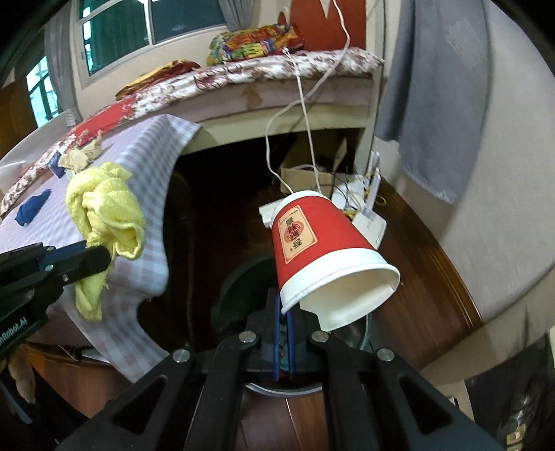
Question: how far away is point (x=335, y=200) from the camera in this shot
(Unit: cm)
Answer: 76.6

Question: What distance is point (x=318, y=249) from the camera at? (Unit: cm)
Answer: 10.4

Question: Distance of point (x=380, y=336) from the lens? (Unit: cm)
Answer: 47.2

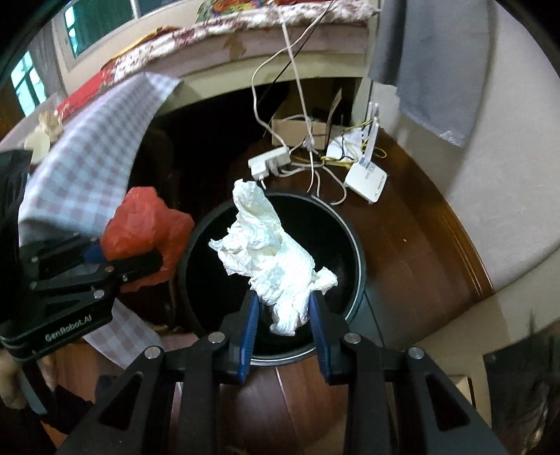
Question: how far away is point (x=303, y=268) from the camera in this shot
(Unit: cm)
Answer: 12.2

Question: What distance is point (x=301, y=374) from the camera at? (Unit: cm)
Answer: 39.3

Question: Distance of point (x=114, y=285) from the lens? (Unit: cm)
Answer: 9.9

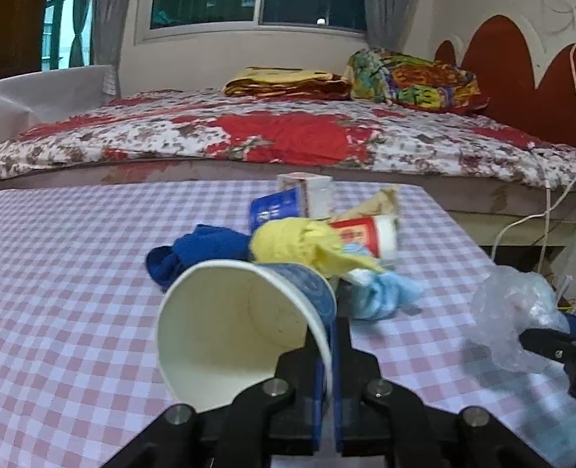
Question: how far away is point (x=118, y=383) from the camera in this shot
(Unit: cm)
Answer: 19.9

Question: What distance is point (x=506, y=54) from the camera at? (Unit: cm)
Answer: 97.9

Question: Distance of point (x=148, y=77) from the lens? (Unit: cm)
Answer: 187.8

